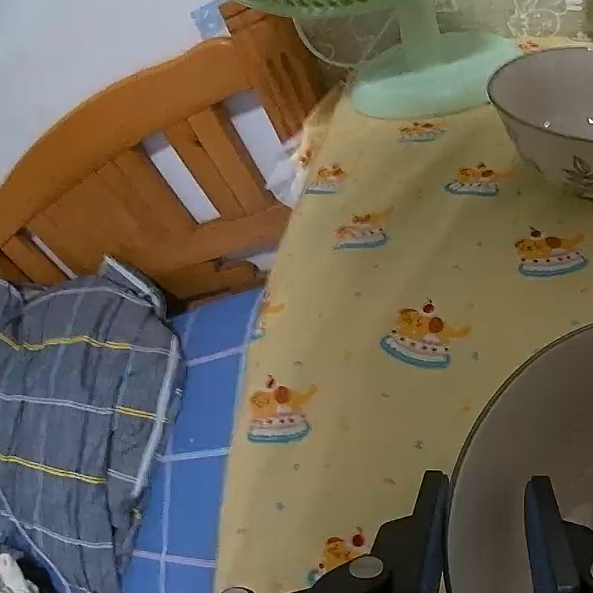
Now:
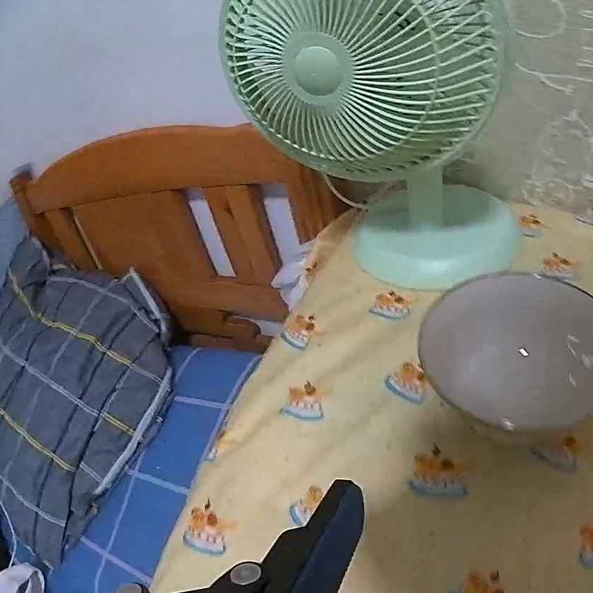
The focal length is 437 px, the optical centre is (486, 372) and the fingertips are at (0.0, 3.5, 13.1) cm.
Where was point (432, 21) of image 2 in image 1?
out of view
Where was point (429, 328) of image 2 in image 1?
[500, 94]
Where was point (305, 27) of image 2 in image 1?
out of view
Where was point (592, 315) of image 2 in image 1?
out of view
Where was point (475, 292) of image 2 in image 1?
[529, 66]
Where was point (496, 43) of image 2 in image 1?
out of view
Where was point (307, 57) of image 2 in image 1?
out of view
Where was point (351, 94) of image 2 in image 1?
out of view
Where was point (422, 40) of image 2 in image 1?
out of view
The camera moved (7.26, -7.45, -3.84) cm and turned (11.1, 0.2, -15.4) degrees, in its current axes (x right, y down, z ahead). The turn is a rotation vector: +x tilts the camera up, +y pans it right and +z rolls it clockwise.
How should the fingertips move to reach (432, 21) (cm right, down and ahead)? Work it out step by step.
Match in image 1: out of view, so can't triangulate
Estimated depth ≈ 17.6 cm
Right of the camera ≈ -2.9 cm
Down from the camera ≈ -18.7 cm
From the fingertips = (right, down, depth) - fingertips = (-2.9, -18.7, 17.6) - (0.0, 3.5, 13.1) = (-2.9, -22.2, 4.5) cm
Would closing now pinch that exact spot? no
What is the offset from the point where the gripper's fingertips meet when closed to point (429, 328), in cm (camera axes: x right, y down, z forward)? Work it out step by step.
Match in image 1: (500, 94)
Lens distortion: too large to triangulate
Estimated depth ≈ 26.2 cm
Right of the camera = (x - centre x) × depth / focal length = (429 - 486) × 26.2 / 437 = -3.4 cm
Down from the camera = (y - centre y) × depth / focal length = (328 - 372) × 26.2 / 437 = -2.6 cm
From the fingertips = (right, down, depth) - fingertips = (-3.4, -2.6, 26.2) - (0.0, 3.5, 13.1) = (-3.4, -6.1, 13.1) cm
Would closing now pinch that exact spot? no
